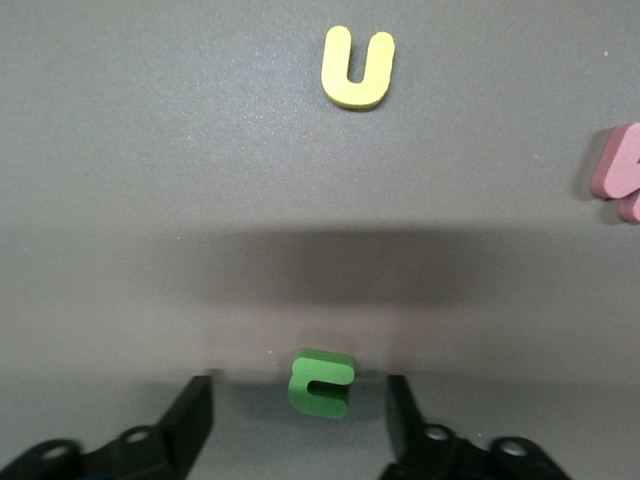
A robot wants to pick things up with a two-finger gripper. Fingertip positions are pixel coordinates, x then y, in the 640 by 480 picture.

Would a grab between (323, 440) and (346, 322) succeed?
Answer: Yes

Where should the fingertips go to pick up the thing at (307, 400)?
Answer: [[262, 370], [378, 392]]

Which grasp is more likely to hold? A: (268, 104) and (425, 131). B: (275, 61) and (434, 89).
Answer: B

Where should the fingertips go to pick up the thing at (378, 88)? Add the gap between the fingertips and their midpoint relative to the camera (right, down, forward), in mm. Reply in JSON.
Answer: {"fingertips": [[292, 67], [420, 75]], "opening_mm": 44, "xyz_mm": [12, -60, 133]}

